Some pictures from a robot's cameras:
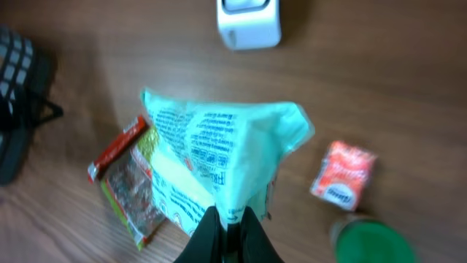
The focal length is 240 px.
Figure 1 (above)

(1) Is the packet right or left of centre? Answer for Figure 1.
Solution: right
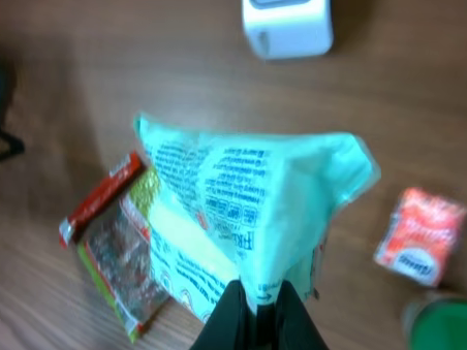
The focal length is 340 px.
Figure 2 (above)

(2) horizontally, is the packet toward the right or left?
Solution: right
